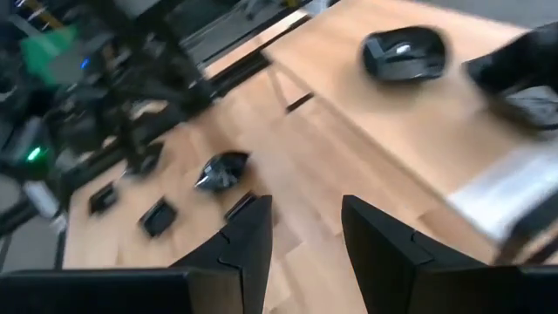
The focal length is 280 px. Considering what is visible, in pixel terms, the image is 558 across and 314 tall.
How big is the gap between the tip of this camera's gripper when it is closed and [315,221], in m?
0.298

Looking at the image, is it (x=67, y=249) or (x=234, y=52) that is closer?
(x=67, y=249)

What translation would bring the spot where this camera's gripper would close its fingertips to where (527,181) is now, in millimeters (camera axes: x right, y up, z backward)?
(156, 1, -83)

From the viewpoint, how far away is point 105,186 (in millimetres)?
612

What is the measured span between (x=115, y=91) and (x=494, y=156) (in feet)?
1.326

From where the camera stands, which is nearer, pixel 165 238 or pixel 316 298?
pixel 316 298

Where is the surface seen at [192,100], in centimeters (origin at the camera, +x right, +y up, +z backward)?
(-22.3, 13.5, -68.0)

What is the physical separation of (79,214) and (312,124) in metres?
0.533

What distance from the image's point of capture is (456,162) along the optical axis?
221 mm

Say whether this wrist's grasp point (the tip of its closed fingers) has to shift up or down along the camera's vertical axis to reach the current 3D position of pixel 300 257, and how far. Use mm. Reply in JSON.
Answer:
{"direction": "down", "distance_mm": 114}

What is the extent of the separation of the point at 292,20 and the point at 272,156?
48.8 centimetres

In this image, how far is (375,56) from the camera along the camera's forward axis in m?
0.300

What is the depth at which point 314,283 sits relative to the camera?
0.345m

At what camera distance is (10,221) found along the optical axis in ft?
2.171

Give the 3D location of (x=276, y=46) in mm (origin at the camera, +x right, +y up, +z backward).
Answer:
(-13, 171, -438)

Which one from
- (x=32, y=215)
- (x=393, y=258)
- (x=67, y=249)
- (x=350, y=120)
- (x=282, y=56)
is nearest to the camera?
(x=393, y=258)

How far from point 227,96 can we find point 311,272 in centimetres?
47.1

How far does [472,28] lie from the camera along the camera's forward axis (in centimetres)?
30.9

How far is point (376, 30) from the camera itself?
369 mm

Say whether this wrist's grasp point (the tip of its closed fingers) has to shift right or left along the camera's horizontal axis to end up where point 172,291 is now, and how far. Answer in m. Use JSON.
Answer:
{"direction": "left", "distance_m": 0.025}

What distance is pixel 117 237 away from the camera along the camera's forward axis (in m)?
0.520

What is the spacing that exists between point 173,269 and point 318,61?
369 millimetres

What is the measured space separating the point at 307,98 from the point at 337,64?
0.216 m

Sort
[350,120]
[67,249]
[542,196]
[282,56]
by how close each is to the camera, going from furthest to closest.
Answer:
[67,249], [282,56], [350,120], [542,196]

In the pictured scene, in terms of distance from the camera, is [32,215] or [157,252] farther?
[32,215]

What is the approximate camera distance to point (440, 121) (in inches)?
9.80

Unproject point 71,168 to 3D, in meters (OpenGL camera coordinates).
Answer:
(-0.533, -0.030, -0.697)
